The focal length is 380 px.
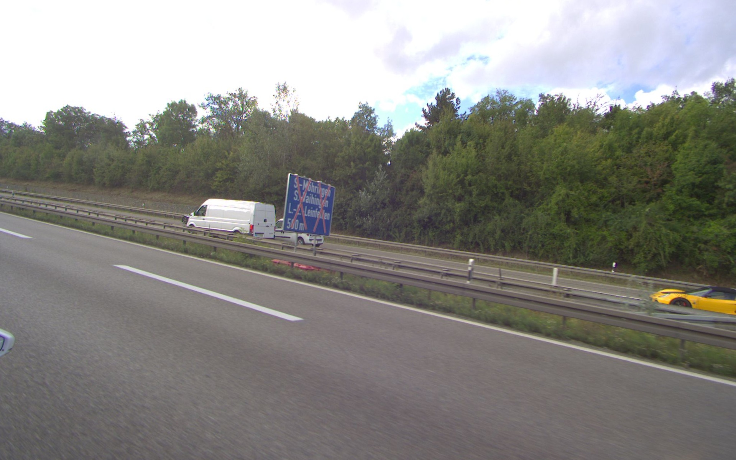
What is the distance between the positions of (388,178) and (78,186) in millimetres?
56873

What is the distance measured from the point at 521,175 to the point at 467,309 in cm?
2754

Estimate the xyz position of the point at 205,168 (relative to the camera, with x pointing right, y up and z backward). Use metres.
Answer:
(-20.37, 8.62, -46.91)

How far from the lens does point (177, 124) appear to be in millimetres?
61305

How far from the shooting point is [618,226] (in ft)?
84.6

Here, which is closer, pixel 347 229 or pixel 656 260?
pixel 656 260

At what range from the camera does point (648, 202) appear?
92.9ft

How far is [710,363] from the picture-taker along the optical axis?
6700 mm

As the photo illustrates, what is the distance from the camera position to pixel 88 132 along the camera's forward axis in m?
76.9

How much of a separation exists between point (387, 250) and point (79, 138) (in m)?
77.7

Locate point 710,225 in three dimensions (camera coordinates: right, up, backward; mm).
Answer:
(21750, 922, -24136)

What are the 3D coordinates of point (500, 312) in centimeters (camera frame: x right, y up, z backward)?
(303, -161, -876)

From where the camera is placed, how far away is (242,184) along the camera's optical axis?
45.1m

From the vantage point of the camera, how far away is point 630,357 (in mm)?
6833

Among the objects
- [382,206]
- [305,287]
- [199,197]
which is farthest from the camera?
[199,197]

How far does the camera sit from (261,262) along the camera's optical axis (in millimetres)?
12430

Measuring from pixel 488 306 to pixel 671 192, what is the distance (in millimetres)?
23750

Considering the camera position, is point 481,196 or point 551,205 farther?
point 481,196

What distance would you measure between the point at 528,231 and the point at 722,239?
11040 mm

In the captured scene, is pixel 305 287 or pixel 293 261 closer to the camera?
pixel 305 287

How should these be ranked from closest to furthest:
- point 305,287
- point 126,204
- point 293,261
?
point 305,287 → point 293,261 → point 126,204

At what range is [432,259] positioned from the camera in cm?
2613

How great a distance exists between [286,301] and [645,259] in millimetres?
25801
